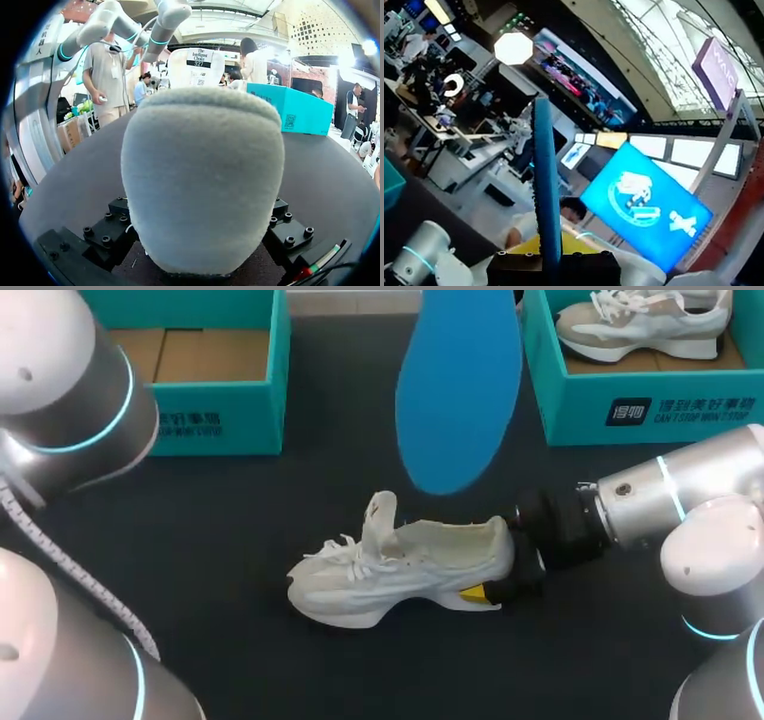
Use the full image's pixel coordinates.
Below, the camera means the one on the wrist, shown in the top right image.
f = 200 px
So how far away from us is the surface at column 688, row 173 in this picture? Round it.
10 feet

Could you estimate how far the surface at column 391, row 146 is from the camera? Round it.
5 feet

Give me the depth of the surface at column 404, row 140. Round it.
7 feet

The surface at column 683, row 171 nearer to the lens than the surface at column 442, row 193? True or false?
false

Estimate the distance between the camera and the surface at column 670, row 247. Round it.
4 feet

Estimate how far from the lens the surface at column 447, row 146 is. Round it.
7 feet

